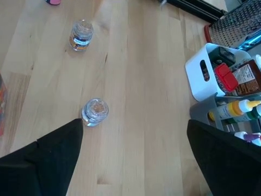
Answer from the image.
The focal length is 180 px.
- TCP approach offset of the small spice jar at (94, 110): 163 millimeters
- the small spice jar at (94, 110) L/R of the fingertips: left
